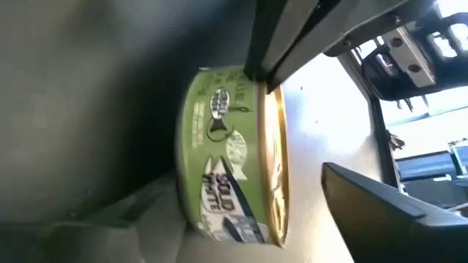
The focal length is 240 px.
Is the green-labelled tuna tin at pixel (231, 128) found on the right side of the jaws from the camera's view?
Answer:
No.
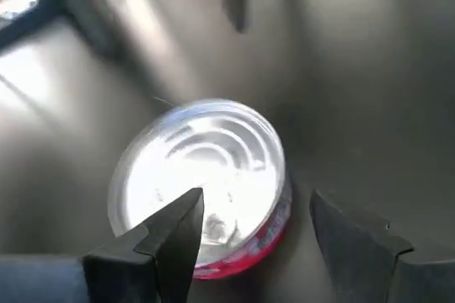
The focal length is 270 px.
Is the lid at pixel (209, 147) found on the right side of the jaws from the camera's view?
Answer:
No.
